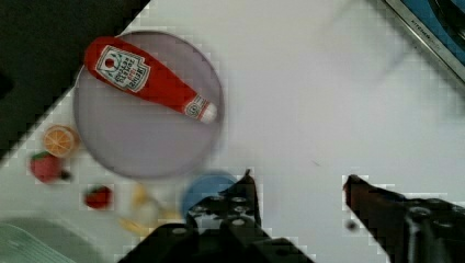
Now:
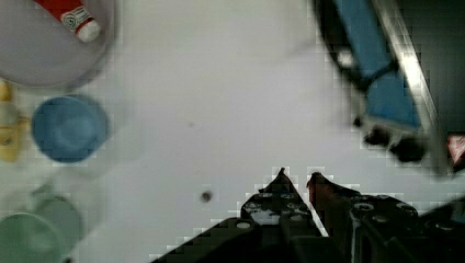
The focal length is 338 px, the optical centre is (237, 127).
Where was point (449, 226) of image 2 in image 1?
on the gripper
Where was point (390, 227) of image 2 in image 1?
on the gripper
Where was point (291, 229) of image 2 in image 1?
on the gripper
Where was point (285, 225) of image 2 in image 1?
on the gripper
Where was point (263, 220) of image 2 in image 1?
on the gripper
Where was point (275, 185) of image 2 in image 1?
on the gripper
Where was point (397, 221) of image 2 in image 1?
on the gripper
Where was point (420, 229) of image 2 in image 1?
on the gripper
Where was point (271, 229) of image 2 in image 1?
on the gripper
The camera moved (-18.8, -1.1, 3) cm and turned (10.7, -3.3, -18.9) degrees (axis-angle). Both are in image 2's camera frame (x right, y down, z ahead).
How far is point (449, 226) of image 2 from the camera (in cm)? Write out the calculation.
In image 1: it moves with the camera, so can't triangulate
Depth ≈ 10.4 cm
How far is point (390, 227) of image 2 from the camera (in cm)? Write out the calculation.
In image 1: it moves with the camera, so can't triangulate
Depth ≈ 10.6 cm
